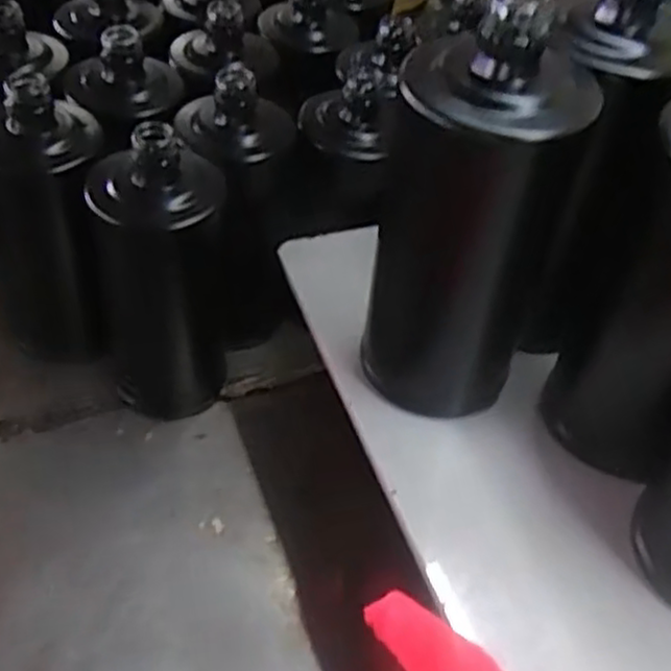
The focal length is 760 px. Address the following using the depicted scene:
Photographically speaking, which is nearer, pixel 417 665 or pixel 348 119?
pixel 417 665

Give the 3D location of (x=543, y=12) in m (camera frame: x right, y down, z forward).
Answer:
(0.075, -0.117, 0.279)

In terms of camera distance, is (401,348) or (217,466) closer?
(401,348)

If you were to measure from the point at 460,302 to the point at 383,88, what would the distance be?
166 millimetres

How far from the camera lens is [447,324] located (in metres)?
0.391

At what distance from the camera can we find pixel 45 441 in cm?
50.0

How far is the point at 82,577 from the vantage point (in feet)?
1.419

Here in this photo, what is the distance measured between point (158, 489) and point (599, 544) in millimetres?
267

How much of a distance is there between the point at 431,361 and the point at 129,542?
21.4 centimetres

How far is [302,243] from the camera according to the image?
49.3 cm

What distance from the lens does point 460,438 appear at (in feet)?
1.291

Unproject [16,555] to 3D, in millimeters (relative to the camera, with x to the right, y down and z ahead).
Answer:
(-187, 129, 441)

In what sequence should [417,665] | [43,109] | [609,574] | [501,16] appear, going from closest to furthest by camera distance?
1. [501,16]
2. [417,665]
3. [609,574]
4. [43,109]

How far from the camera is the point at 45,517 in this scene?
46.2 cm

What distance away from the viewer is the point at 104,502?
1.552 ft

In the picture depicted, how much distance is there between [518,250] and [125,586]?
0.285 metres

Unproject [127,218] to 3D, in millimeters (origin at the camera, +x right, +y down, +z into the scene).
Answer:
(-113, -63, 414)

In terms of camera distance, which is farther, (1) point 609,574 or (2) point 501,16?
(1) point 609,574

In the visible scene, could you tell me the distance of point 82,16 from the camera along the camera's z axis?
0.552 m

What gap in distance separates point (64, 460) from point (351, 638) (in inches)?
8.53

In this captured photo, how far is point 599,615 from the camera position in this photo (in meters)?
0.387

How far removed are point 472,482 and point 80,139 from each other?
307 mm

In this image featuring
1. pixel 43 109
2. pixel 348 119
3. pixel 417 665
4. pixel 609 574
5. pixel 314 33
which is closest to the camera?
pixel 417 665
